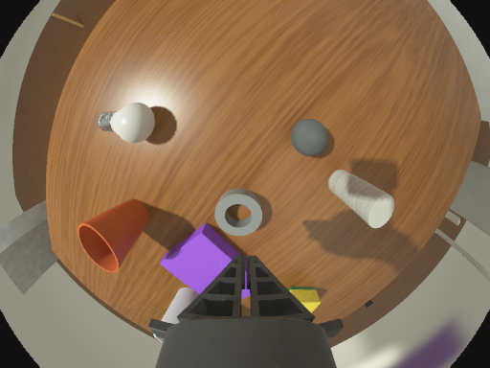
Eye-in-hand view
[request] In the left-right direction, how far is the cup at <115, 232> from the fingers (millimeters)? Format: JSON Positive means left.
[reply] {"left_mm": 142}
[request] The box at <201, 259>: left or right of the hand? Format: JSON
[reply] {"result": "left"}
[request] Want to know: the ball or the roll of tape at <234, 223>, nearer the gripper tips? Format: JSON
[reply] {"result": "roll of tape"}
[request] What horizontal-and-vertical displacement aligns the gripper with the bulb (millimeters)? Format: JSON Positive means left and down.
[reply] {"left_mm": 119, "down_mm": -103}
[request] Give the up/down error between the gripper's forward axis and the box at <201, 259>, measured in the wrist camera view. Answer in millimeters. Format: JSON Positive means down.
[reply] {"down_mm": 78}
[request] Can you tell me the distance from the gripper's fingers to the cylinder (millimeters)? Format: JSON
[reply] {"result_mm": 115}
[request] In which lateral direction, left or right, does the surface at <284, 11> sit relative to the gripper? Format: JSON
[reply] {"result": "right"}
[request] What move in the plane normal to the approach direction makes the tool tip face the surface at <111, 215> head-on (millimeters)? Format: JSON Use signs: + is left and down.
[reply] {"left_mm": 158, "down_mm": -2}
